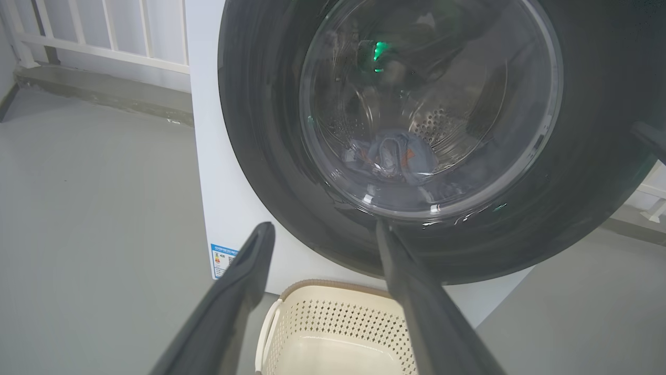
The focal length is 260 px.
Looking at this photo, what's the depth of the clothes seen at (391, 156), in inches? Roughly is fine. Around 17 in
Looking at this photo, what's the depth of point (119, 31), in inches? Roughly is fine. Around 39 in
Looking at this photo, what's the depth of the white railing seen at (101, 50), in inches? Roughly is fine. Around 41 in
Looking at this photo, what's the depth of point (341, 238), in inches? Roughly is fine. Around 16 in
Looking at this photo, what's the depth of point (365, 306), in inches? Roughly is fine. Around 19 in
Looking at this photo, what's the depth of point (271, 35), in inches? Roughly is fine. Around 11 in
